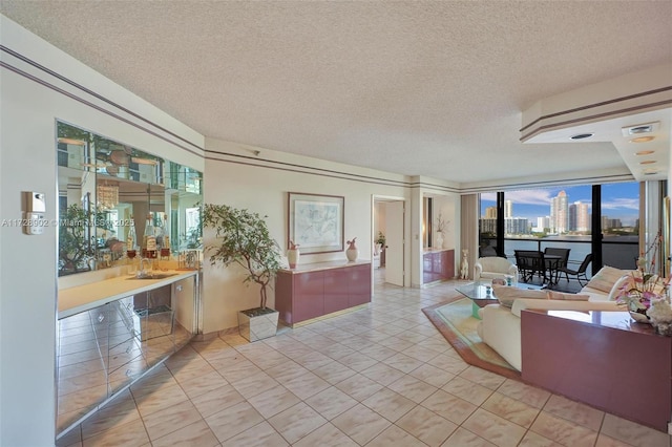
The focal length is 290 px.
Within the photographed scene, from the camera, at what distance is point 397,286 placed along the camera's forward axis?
22.7ft

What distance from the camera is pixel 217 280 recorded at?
3.85 meters

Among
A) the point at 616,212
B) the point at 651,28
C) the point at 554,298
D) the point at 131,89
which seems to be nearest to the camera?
the point at 651,28

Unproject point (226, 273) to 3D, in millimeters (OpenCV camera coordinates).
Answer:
(-1466, 666, 3939)

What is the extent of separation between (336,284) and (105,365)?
10.1 ft

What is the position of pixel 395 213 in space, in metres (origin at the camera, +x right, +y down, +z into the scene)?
(1.42, -0.24, 7.07)

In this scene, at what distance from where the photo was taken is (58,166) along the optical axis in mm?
1907

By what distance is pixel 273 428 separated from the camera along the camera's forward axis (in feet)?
7.04

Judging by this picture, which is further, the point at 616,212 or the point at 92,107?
the point at 616,212

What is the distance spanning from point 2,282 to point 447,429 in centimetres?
290

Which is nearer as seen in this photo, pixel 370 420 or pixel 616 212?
pixel 370 420

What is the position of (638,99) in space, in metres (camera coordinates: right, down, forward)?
(2.19, -0.90, 2.13)

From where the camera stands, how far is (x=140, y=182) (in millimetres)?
2994

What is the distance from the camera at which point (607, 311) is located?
263cm

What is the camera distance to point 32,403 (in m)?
1.71

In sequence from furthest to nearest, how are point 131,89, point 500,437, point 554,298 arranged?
point 554,298 → point 131,89 → point 500,437

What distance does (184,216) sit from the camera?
359 centimetres

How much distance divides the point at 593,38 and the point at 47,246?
3514mm

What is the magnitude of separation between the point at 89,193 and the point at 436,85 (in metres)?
3.00

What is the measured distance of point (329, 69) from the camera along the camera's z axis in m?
2.11

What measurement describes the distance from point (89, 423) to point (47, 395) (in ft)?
2.01

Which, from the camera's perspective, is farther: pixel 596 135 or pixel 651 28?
pixel 596 135

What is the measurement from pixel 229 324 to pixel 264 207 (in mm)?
1693
